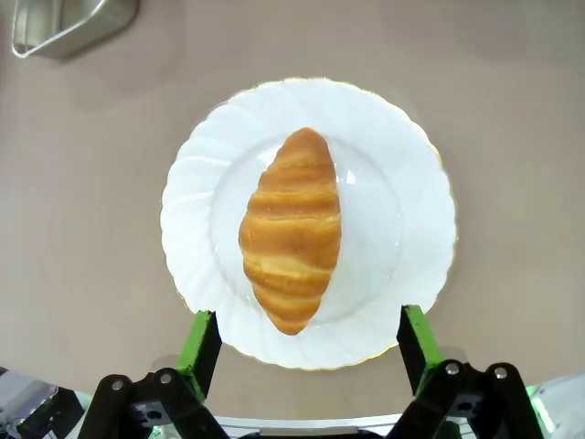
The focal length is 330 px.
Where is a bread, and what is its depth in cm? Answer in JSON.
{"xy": [291, 230], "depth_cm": 20.3}
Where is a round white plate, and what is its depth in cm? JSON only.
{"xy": [402, 165], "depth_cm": 21.8}
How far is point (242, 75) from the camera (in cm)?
22.9
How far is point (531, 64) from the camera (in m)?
0.195
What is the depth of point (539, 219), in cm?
22.1
